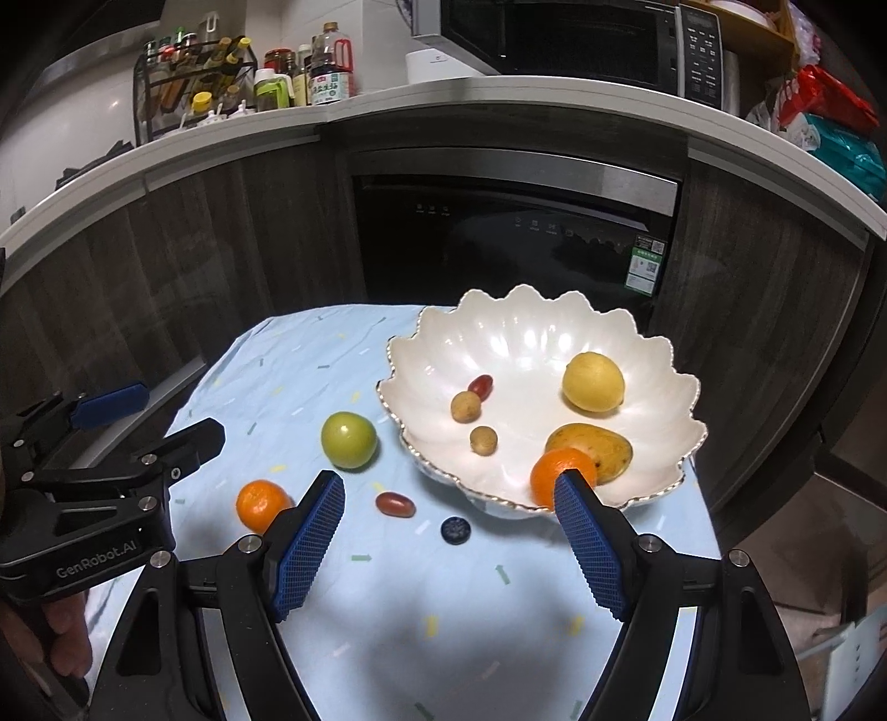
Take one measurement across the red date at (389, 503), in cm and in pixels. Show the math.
Physical size ≈ 3.2 cm
Endpoints: (375, 500), (416, 510)
Size in pixels = sqrt((416 - 375)^2 + (510 - 500)^2) = 42 px
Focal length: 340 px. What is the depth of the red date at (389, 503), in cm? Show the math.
Distance from the camera = focal length * physical size / size in pixels = 340 * 3.2 / 42 = 25.9 cm
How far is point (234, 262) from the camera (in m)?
0.501
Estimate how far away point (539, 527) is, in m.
0.238
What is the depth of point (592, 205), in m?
0.407
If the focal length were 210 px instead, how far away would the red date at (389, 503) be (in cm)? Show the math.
Distance from the camera = focal length * physical size / size in pixels = 210 * 3.2 / 42 = 16.0 cm
